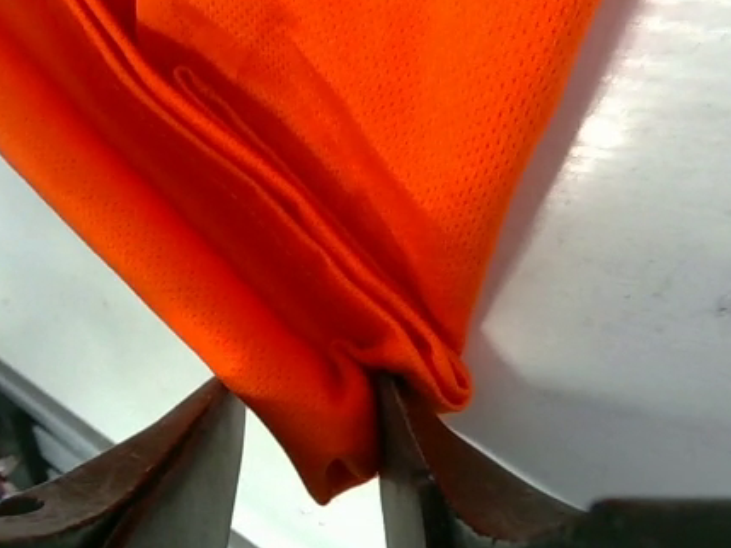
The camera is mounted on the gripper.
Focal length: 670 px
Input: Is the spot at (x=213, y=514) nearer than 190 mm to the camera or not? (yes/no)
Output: Yes.
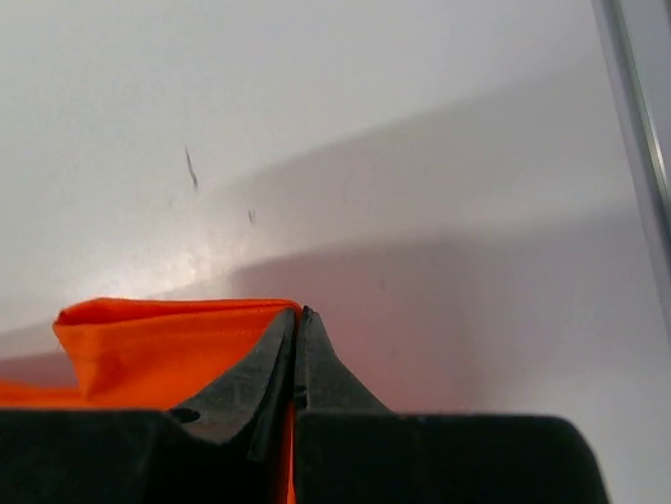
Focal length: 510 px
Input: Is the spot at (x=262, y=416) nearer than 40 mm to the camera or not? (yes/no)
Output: No.
